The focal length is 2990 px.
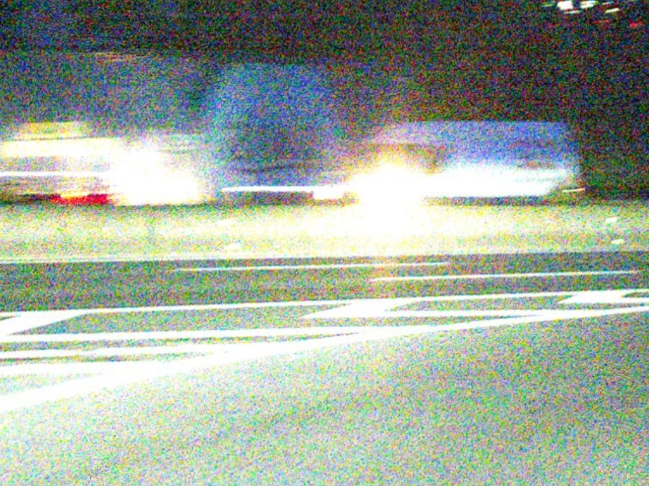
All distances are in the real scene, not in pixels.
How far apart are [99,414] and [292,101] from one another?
49.6 meters

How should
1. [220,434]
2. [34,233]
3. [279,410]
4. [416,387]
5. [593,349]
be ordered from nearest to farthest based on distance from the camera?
[220,434]
[279,410]
[416,387]
[593,349]
[34,233]

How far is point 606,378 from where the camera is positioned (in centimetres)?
2156

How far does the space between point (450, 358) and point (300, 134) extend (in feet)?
144

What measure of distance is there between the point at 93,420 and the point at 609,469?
3042 mm

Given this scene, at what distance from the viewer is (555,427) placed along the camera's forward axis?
17.7 m

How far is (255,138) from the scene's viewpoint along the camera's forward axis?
6585 centimetres

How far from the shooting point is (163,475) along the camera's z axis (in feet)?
46.8

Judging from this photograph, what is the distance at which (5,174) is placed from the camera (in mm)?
51348

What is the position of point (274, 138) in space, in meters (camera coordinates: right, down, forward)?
(-1.11, -2.30, 66.26)

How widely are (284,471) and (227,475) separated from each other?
46cm

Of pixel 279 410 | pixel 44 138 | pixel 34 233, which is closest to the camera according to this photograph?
pixel 279 410

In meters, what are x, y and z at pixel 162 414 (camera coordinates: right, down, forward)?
(-0.94, 0.99, 17.42)

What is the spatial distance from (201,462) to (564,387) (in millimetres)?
6122

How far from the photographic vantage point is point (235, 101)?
65384 mm

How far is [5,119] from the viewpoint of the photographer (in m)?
60.5

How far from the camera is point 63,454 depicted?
15133 millimetres

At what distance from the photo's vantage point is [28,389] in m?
18.3

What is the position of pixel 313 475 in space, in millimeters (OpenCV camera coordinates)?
(-53, 1126, 14549)

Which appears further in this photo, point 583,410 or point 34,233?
point 34,233

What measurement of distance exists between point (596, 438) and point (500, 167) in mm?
48400

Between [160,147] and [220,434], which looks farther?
[160,147]
